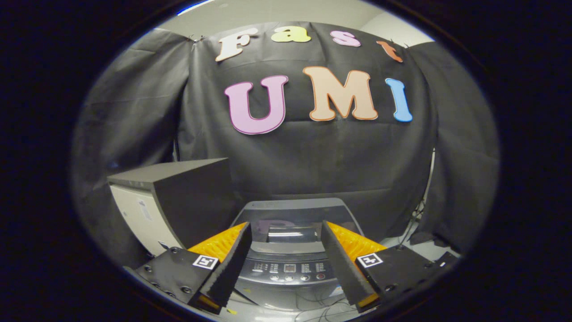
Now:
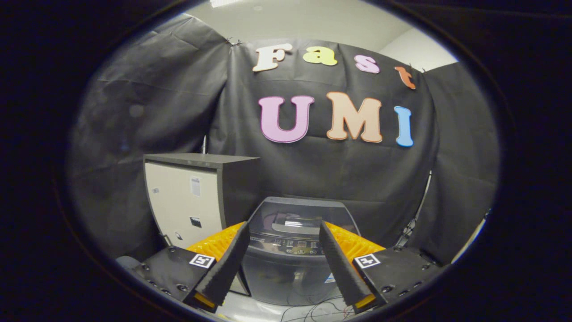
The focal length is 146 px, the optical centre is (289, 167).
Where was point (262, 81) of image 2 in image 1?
[227, 69]
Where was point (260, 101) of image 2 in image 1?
[226, 91]
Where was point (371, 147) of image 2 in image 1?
[365, 126]
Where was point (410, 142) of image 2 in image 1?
[409, 116]
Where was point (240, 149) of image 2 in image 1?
[212, 149]
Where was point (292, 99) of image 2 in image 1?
[262, 82]
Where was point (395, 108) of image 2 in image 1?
[386, 80]
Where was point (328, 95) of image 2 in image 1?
[304, 70]
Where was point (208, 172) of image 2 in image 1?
[146, 193]
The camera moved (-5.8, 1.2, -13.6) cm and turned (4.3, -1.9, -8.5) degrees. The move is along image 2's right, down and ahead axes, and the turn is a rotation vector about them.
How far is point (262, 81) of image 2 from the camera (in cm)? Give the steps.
Match in image 1: (227, 69)
Lens distortion: too large to triangulate
Depth by eye ≈ 72.8 cm
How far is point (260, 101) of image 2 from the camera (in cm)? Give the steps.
Match in image 1: (226, 91)
Lens distortion: too large to triangulate
Depth by eye ≈ 75.0 cm
